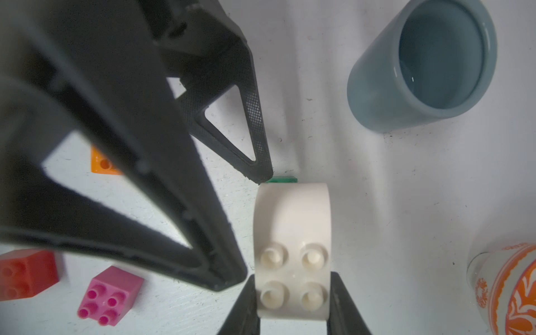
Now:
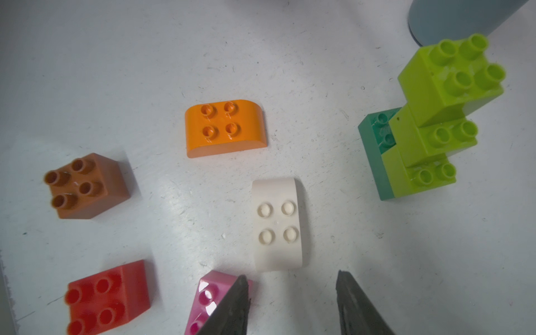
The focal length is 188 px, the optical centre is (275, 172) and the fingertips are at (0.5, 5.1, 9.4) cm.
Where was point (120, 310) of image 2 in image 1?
[26, 288]
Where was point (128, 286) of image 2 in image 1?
[33, 271]
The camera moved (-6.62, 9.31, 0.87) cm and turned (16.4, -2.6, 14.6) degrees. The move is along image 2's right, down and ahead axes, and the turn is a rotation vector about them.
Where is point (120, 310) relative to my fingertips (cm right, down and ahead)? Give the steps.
In image 1: (26, 288)
Lens distortion: small
Without the rotation = (26, 288) rotated by (-16.4, 2.6, -14.6) degrees = (26, 452)
Shift in y = 452 - 310 = 142 px
Pixels from centre = 452 - 172 = 280 px
Depth = (focal length · move down - pixels from centre · move ahead) / shift = (188 · 9.31 - 280 · 0.87) / 142 = (1750.28 - 243.6) / 142 = 1506.68 / 142 = 10.6 cm
Right of the camera ≈ -8.8 cm
Down from the camera ≈ 7.3 cm
Offset = (right, down, depth) - fingertips = (-8.8, 7.3, 10.6) - (0.5, 5.1, 9.4) = (-9.3, 2.2, 1.2) cm
Between the fingers? no
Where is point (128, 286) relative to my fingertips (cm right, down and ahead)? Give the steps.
In image 1: (33, 271)
Lens distortion: small
Without the rotation = (33, 271) rotated by (-16.4, 2.6, -14.6) degrees = (37, 422)
Shift in y = 422 - 286 = 136 px
Pixels from centre = 422 - 172 = 250 px
Depth = (focal length · move down - pixels from centre · move ahead) / shift = (188 · 9.31 - 250 · 0.87) / 136 = (1750.28 - 217.5) / 136 = 1532.78 / 136 = 11.3 cm
Right of the camera ≈ -8.9 cm
Down from the camera ≈ 6.4 cm
Offset = (right, down, depth) - fingertips = (-8.9, 6.4, 11.3) - (0.5, 5.1, 9.4) = (-9.4, 1.3, 1.9) cm
Between the fingers? no
